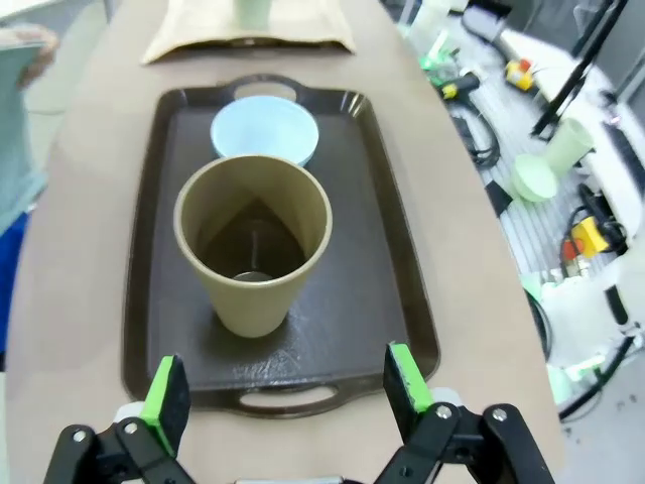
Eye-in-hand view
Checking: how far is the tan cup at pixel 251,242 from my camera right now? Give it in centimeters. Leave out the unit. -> 29.6
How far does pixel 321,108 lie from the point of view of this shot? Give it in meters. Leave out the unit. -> 0.483
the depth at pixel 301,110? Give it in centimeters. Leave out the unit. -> 39.6
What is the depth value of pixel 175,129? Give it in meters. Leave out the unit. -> 0.429
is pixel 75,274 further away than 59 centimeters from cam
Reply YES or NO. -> NO
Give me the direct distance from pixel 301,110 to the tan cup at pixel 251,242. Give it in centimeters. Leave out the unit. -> 18.6
